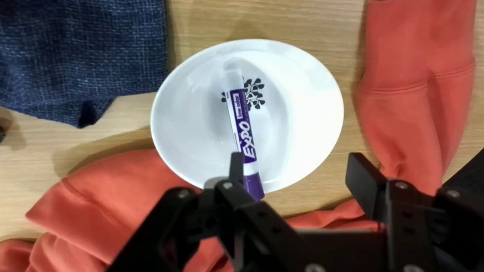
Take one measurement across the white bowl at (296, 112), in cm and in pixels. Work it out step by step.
Real size ≈ 14.5 cm
Edges: (152, 107), (342, 122)
Size in pixels = √((342 − 152)² + (122 − 107)²) = 191 px
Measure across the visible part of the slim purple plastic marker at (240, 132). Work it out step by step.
Real size ≈ 1.6 cm
Edges: (233, 134), (251, 131)
Size in pixels = √((251 − 233)² + (134 − 131)²) = 18 px
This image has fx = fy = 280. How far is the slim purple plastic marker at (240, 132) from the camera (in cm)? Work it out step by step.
Distance = focal length × real size ÷ size in pixels = 280 × 1.6 ÷ 18 = 24.9 cm
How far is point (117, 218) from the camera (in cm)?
30.0
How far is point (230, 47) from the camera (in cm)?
18.9
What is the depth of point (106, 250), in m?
0.292
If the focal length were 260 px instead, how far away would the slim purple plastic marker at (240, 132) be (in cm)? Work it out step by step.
Distance = focal length × real size ÷ size in pixels = 260 × 1.6 ÷ 18 = 23.1 cm
